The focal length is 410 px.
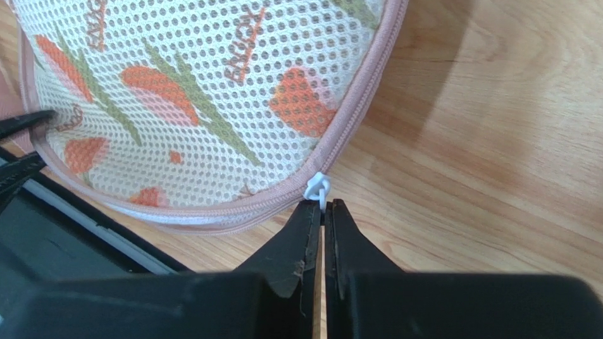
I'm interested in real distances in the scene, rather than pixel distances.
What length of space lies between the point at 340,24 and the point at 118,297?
9.3cm

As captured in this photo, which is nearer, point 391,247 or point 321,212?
point 321,212

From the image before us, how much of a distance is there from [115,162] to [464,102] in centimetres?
13.8

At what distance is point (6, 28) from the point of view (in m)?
0.259

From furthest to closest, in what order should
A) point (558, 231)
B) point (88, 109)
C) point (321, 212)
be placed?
point (88, 109) → point (558, 231) → point (321, 212)

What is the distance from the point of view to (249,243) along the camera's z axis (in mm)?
215

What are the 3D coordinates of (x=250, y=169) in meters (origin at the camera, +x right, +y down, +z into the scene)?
(-0.017, 0.000, 0.139)

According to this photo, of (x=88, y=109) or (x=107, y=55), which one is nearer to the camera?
(x=107, y=55)

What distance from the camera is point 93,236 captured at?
27.9 cm

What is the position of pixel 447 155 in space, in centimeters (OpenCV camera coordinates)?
(5.8, -0.6, 15.7)

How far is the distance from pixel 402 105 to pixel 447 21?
3.5 cm

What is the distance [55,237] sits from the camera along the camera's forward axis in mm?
292

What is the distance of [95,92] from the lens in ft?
0.525

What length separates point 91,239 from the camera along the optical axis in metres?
0.279

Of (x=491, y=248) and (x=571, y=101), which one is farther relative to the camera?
(x=491, y=248)

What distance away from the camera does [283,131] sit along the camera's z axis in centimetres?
12.8

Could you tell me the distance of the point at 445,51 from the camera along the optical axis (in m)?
0.147

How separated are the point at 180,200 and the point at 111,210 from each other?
134 mm

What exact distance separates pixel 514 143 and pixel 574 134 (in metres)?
0.019

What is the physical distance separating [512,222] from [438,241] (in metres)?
0.030

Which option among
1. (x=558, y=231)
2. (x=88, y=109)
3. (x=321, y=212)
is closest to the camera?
(x=321, y=212)

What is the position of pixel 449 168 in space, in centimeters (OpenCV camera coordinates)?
(5.9, 0.0, 15.8)

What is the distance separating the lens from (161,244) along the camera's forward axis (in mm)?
247
